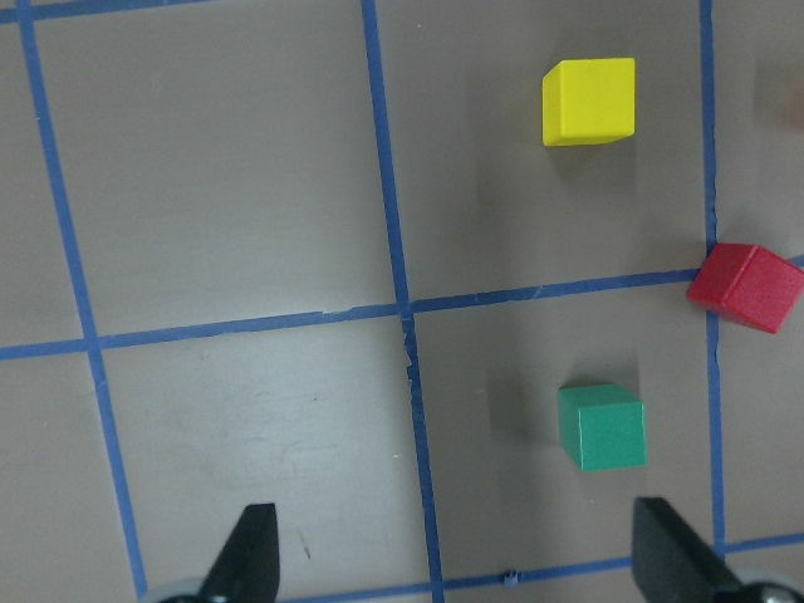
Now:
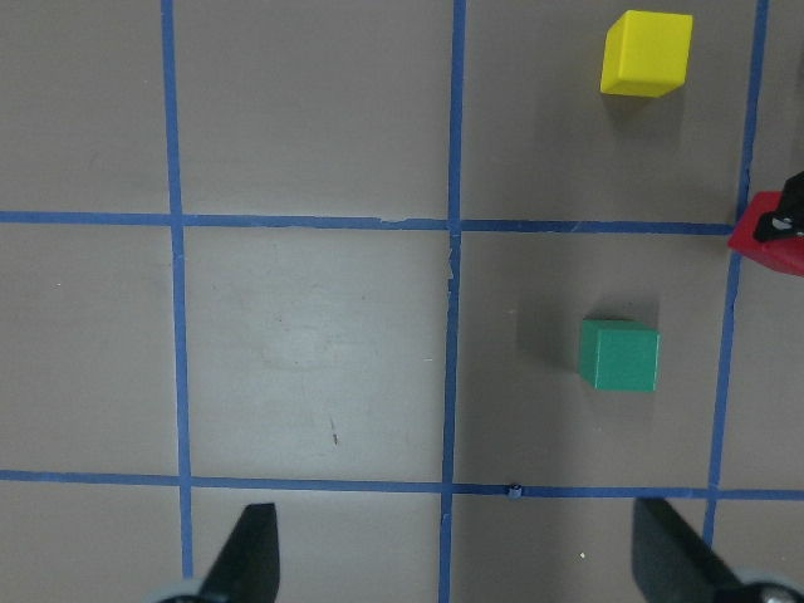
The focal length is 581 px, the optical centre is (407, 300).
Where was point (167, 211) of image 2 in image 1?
[80, 336]
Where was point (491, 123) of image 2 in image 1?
[430, 193]
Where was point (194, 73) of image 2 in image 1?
[87, 180]
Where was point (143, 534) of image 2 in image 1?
out of view
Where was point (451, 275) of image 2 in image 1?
[409, 362]
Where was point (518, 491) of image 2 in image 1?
[514, 578]
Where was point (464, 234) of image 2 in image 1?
[416, 316]
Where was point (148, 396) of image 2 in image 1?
[92, 538]
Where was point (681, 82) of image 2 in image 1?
[631, 132]
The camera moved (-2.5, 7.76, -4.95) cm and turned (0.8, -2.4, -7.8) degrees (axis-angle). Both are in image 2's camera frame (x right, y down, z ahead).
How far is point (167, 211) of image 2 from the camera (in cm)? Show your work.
Match in image 1: (80, 336)
Lens distortion: small
With the camera's turn undone = (80, 336) rotated by (-0.8, 2.4, 7.8) degrees = (109, 301)
Disparity in y = 301 - 211 = 90 px
Pixels from centre = 301 - 300 = 1 px
Depth = (focal length * move down - pixels from centre * move ahead) / disparity = (581 * 7.76 - 1 * (-4.95)) / 90 = (4508.56 - (-4.95)) / 90 = 4513.51 / 90 = 50.2 cm
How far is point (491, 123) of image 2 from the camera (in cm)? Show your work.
Match in image 1: (430, 193)
Lens distortion: small
With the camera's turn undone = (430, 193) rotated by (-0.8, 2.4, 7.8) degrees = (468, 207)
Disparity in y = 207 - 123 = 84 px
Pixels from centre = 207 - 300 = -93 px
Depth = (focal length * move down - pixels from centre * move ahead) / disparity = (581 * 7.76 - (-93) * (-4.95)) / 84 = (4508.56 - 460.35) / 84 = 4048.21 / 84 = 48.2 cm
